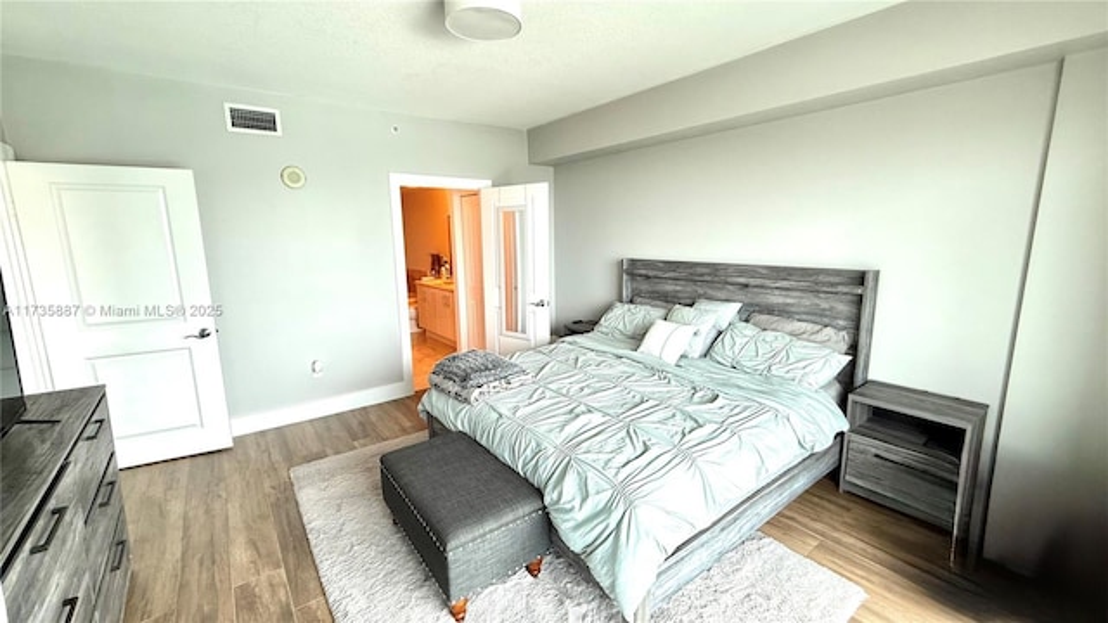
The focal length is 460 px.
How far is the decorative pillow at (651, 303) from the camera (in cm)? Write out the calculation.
Edges: (630, 297), (673, 306)
True size ≈ 37.8 cm
Size in pixels = √((673 − 630)² + (306 − 297)²) = 44 px
Depth = focal length × true size ÷ size in pixels = 460 × 37.8 ÷ 44 = 395.2 cm
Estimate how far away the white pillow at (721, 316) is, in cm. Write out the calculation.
Edges: (693, 305), (740, 309)
True size ≈ 34.4 cm
Size in pixels = √((740 − 693)² + (309 − 305)²) = 47 px
Depth = focal length × true size ÷ size in pixels = 460 × 34.4 ÷ 47 = 336.7 cm
